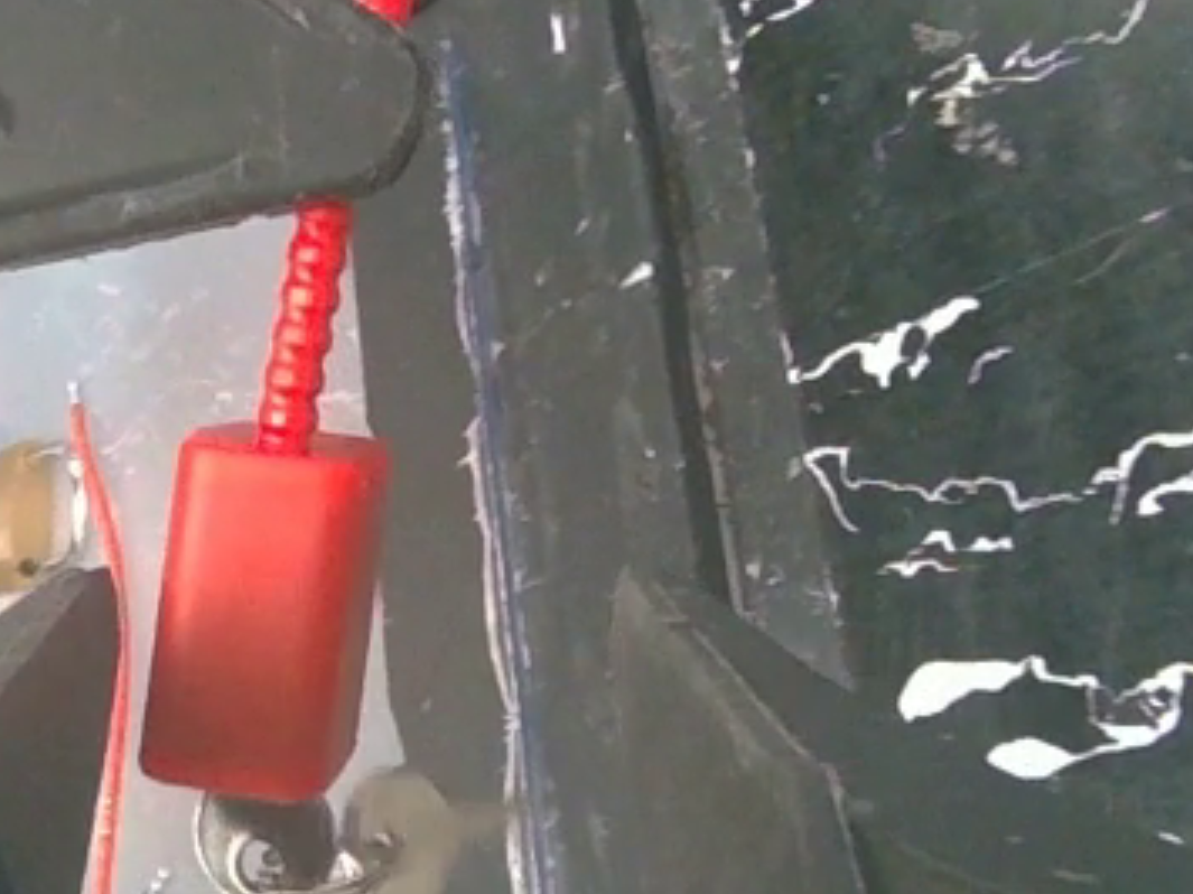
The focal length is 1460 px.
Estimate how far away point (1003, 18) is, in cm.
26.6
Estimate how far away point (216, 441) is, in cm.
12.6
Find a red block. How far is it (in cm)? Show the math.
Pixel: (277, 515)
Endpoints: (241, 793), (286, 453)
Span in the image = √((286 − 241)² + (793 − 453)²) = 343 px
True span ≈ 3.0 cm
Distance from the camera = focal length × true span / span in the image = 1460 × 3.0 / 343 = 12.8 cm
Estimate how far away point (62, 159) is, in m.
0.117
